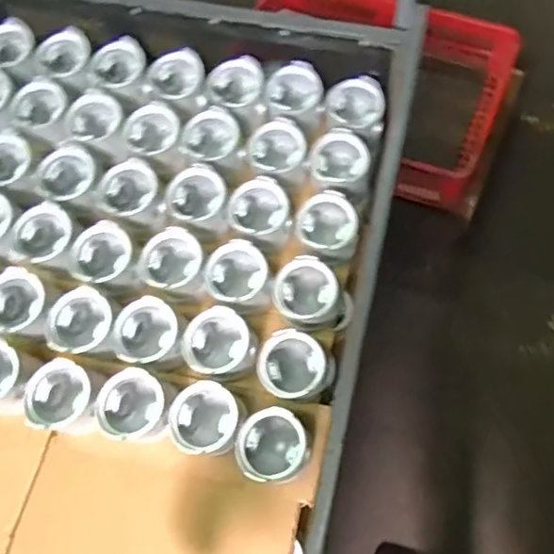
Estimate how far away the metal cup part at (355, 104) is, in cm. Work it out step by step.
Opposite edges: (324, 104), (386, 104)
Real span ≈ 9.6 cm
Span in pixels = 386 - 324 = 62 px
Focal length ≈ 540 px
Distance = focal length · real span / span in pixels = 540 · 9.6 / 62 = 83.6 cm
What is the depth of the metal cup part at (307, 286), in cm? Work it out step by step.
Opposite edges: (271, 291), (342, 291)
Real span ≈ 10.1 cm
Span in pixels = 342 - 271 = 71 px
Distance = focal length · real span / span in pixels = 540 · 10.1 / 71 = 76.8 cm
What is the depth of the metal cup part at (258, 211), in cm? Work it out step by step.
Opposite edges: (261, 177), (261, 242)
Real span ≈ 9.6 cm
Span in pixels = 242 - 177 = 65 px
Distance = focal length · real span / span in pixels = 540 · 9.6 / 65 = 79.8 cm
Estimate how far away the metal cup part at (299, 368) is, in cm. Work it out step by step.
Opposite edges: (256, 364), (331, 364)
Real span ≈ 9.9 cm
Span in pixels = 331 - 256 = 75 px
Distance = focal length · real span / span in pixels = 540 · 9.9 / 75 = 71.3 cm
